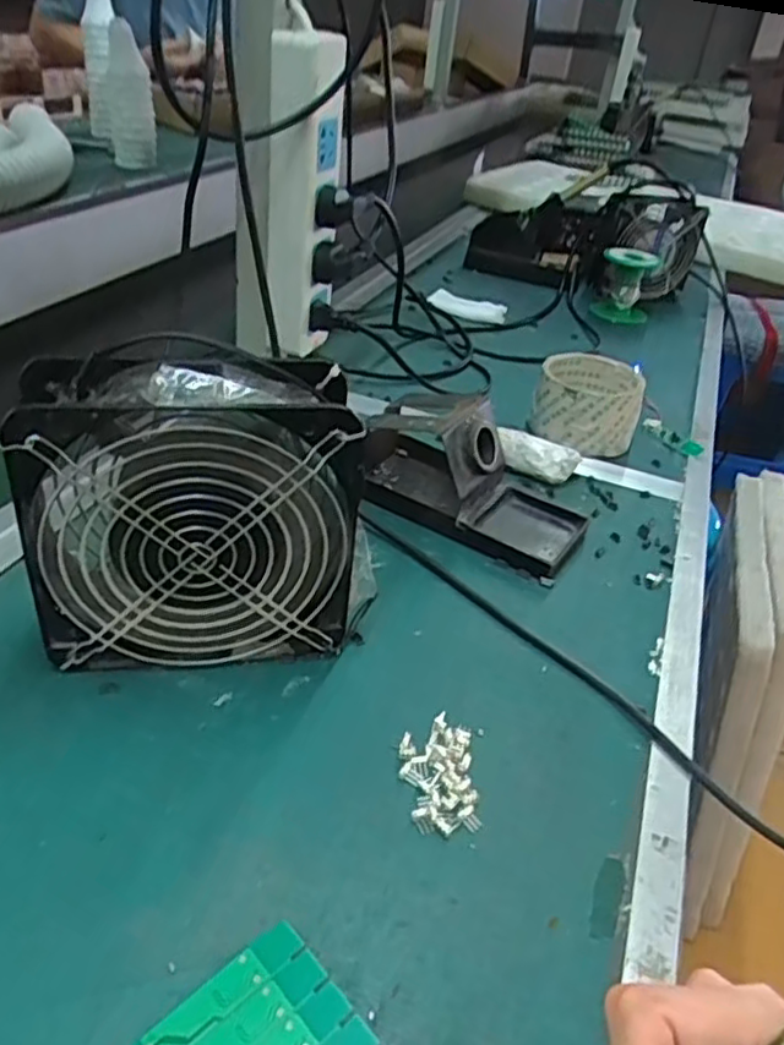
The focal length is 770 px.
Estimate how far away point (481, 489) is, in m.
0.488
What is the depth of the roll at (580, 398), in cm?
64.3
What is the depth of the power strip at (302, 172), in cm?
57.4
